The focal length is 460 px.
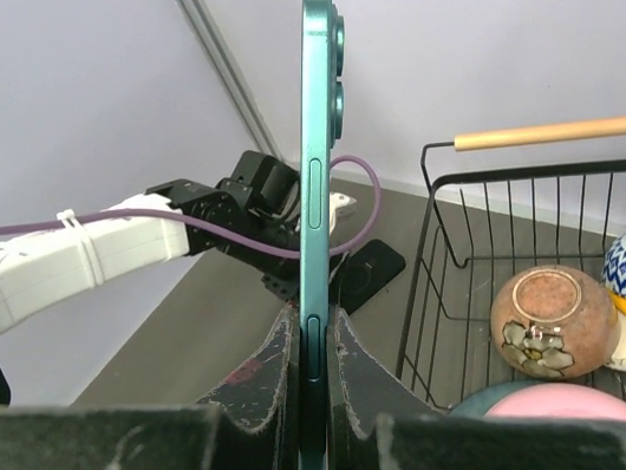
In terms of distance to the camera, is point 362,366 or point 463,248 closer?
point 362,366

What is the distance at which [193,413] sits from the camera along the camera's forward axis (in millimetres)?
34

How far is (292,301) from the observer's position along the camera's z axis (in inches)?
23.22

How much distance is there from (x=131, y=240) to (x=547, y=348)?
16.21 inches

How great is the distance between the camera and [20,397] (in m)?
0.718

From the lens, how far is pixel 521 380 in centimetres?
47.9

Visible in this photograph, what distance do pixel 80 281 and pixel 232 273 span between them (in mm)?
408

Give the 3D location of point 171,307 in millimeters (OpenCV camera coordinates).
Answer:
(-240, 124, 791)

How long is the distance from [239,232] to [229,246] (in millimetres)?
25

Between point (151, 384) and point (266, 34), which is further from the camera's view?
point (266, 34)

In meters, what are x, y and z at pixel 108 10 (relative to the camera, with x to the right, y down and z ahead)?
(-0.297, -0.326, 0.690)

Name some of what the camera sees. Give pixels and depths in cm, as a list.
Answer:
- teal phone (315,263): 11.8 cm

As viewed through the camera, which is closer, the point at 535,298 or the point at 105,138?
the point at 535,298

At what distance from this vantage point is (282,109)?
0.869 meters

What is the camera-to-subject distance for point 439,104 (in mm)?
644

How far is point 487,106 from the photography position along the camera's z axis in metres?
0.600

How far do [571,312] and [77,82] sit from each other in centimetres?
70.3

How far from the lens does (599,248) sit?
1.912 ft
